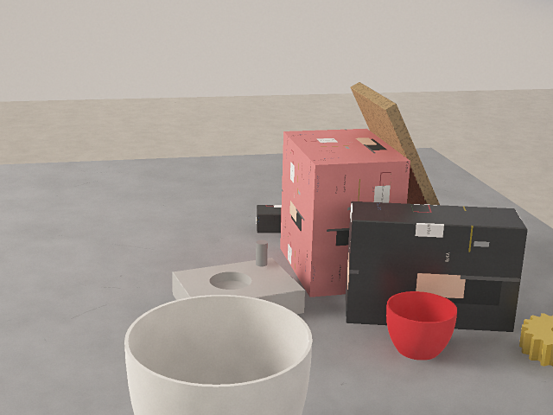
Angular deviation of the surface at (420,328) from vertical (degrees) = 2°
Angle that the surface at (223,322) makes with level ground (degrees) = 87°
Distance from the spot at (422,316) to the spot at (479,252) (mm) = 62 millimeters
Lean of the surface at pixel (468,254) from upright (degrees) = 0°
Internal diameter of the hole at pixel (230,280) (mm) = 33 millimeters
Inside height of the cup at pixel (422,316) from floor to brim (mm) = 29 millimeters
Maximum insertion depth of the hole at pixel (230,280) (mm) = 8 millimeters
